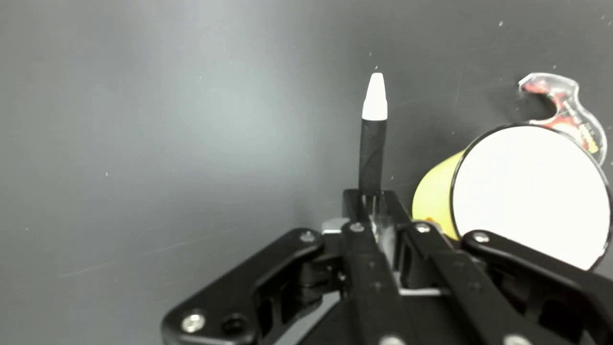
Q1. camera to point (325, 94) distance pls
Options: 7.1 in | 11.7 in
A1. 11.7 in

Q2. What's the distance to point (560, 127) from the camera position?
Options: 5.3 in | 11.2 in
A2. 11.2 in

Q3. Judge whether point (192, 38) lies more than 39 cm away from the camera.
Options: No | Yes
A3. No

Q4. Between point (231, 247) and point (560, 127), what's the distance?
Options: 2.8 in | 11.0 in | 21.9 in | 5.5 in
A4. 11.0 in

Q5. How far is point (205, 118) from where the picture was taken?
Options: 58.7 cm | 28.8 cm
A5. 28.8 cm

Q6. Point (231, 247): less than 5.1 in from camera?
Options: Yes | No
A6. No

